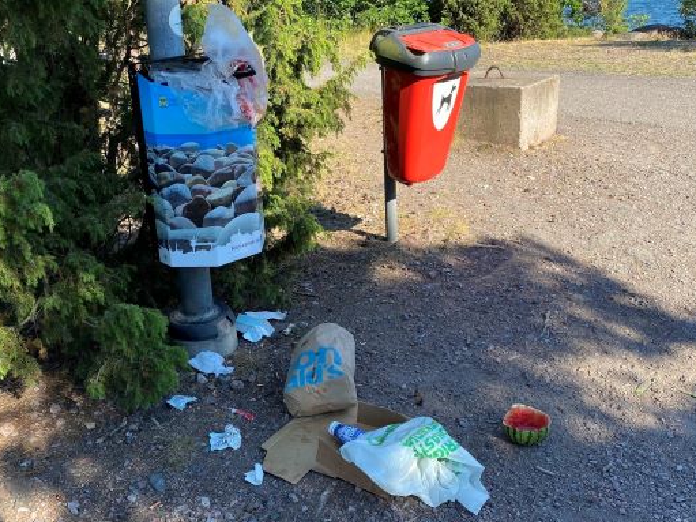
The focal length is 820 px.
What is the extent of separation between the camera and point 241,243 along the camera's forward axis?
3.38m

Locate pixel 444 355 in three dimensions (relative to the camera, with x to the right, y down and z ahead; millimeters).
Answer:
(443, 430, 3728)

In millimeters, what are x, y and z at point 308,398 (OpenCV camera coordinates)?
(-154, 539, 3209)

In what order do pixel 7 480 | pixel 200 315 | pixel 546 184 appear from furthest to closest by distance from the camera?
pixel 546 184 > pixel 200 315 > pixel 7 480

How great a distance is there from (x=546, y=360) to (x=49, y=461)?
6.94 feet

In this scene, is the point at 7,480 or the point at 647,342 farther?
the point at 647,342

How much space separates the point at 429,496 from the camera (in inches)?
110

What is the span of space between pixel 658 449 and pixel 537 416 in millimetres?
471

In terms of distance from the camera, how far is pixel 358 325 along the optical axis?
13.1 feet

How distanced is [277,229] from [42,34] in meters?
1.70

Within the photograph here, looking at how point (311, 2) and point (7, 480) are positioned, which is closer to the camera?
point (7, 480)

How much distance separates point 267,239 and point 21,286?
148 centimetres

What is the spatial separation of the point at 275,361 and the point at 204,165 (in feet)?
3.19

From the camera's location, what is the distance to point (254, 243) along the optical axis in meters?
3.43

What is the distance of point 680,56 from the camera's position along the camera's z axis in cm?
1254

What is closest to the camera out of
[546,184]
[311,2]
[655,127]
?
[546,184]

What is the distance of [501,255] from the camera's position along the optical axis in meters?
4.81

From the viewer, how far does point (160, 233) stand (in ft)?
11.0

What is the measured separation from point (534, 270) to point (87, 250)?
2.46m

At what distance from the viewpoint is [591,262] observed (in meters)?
4.67

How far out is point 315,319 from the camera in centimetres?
407

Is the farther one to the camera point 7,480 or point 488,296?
point 488,296

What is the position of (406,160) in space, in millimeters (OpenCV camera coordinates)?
(320, -550, 4453)
